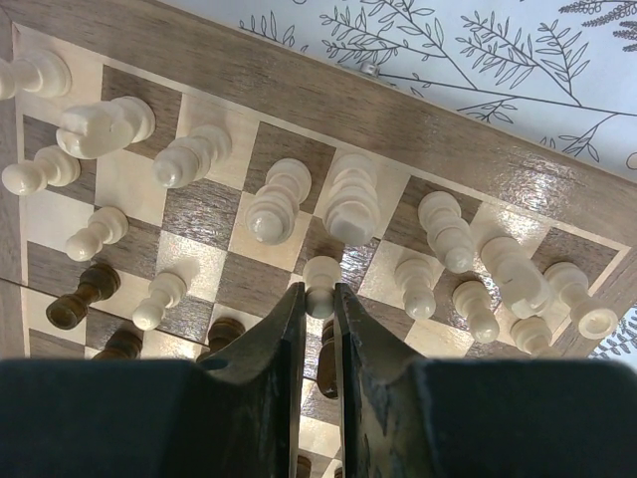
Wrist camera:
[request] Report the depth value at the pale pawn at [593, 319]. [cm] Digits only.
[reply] 13.9
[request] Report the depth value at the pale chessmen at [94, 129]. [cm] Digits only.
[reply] 12.0
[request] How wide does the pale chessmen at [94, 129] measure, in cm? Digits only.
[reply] 1.6
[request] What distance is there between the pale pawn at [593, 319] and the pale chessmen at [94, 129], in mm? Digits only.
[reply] 181
